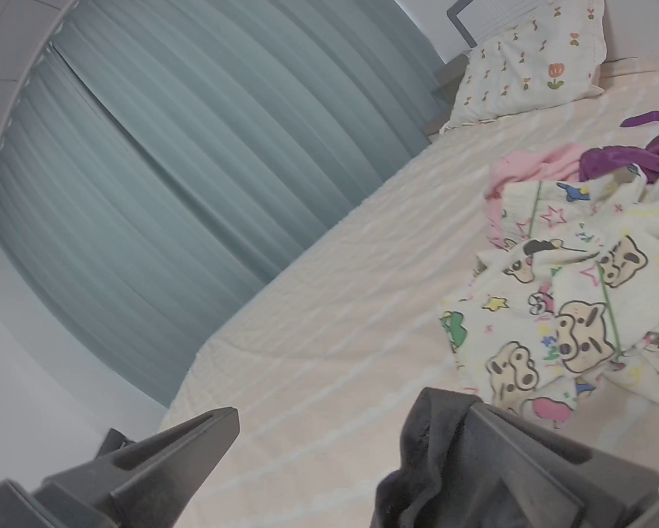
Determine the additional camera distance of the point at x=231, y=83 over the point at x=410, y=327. It's 79.4 centimeters deeper.
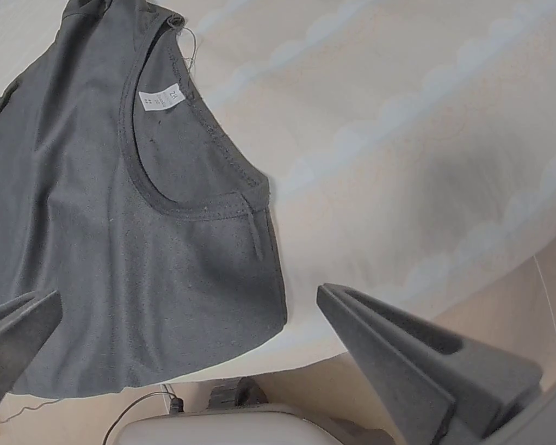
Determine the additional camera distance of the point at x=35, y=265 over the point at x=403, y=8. It's 3.4 centimeters deeper.
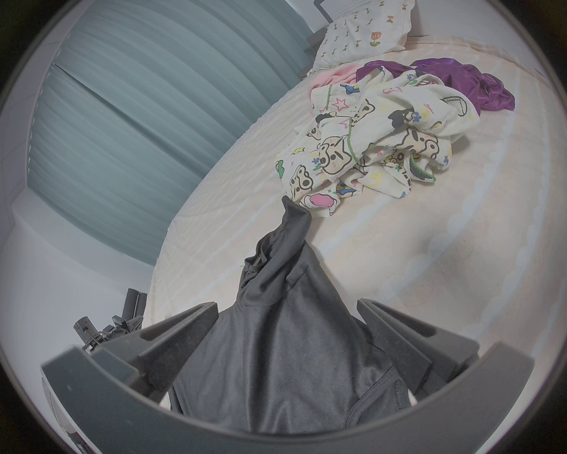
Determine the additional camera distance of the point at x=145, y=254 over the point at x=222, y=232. It's 138.2 centimeters deeper.
